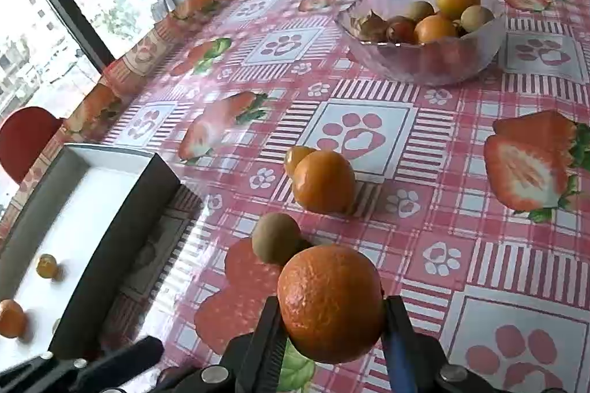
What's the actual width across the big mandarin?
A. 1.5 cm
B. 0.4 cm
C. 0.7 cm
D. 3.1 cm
D
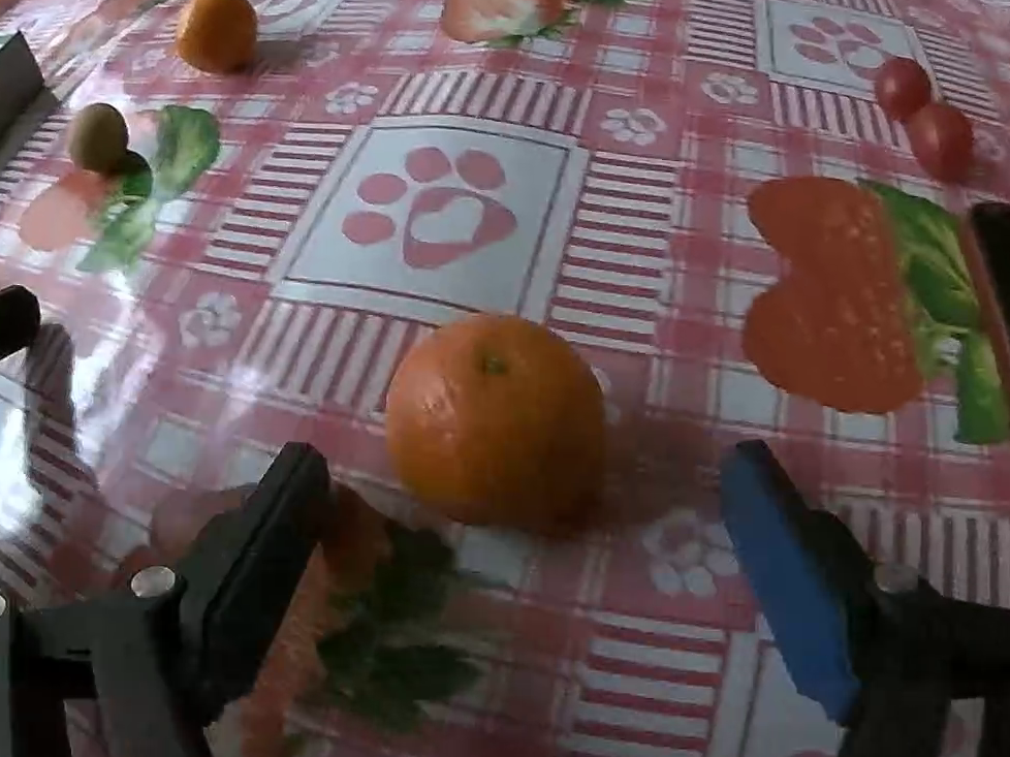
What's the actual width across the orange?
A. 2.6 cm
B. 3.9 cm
B
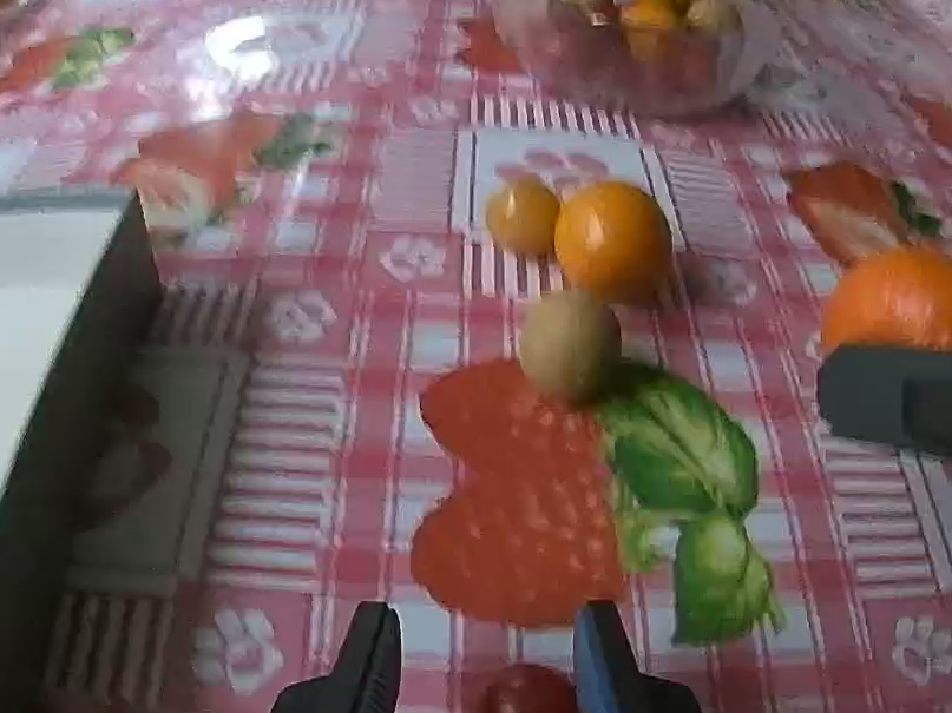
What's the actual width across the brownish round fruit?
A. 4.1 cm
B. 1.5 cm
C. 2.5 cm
C
